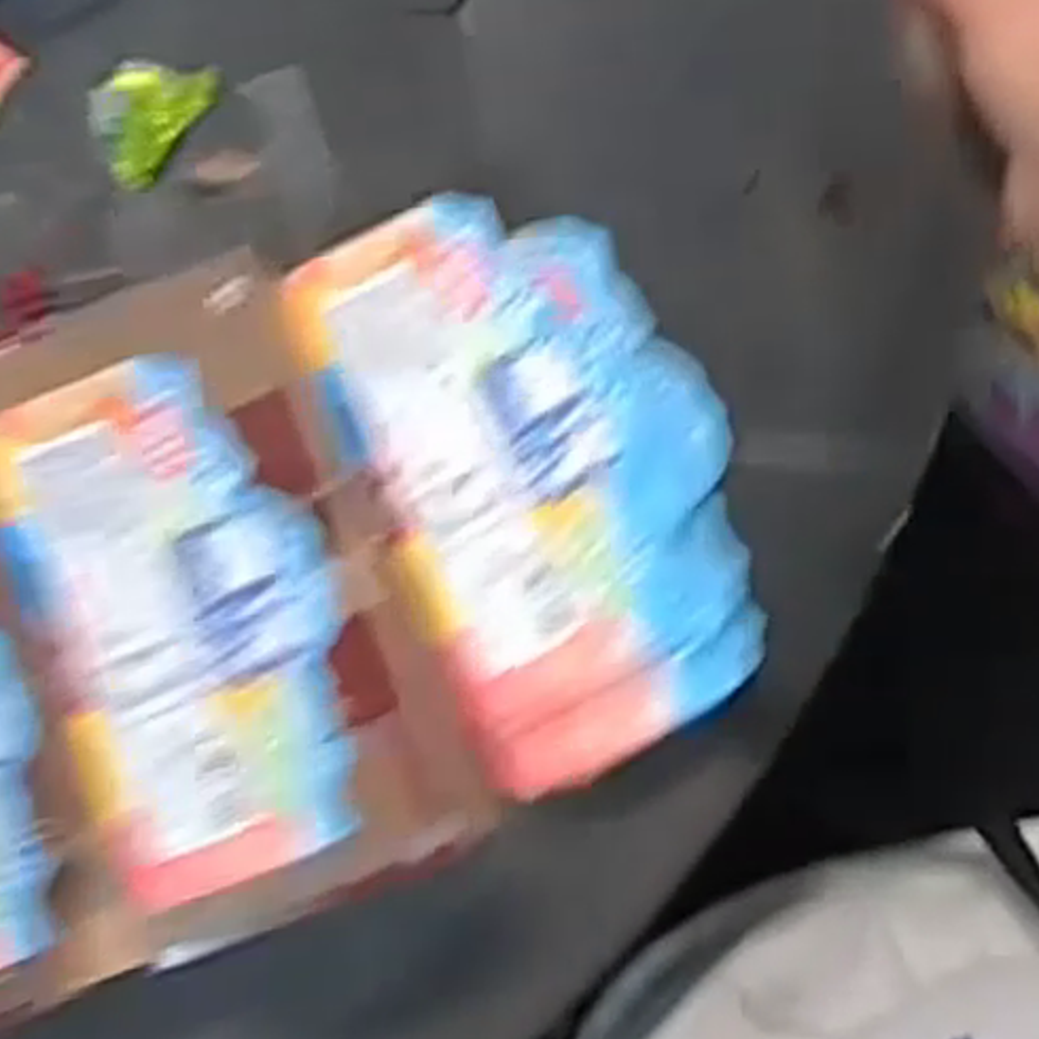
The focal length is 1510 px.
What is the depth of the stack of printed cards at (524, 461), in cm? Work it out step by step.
Opposite edges: (425, 202), (669, 736)
True size ≈ 17.4 cm
Size in the image = √((669 − 425)² + (736 − 202)²) = 587 px
Distance from the camera = focal length × true size ÷ size in the image = 1510 × 17.4 ÷ 587 = 44.8 cm
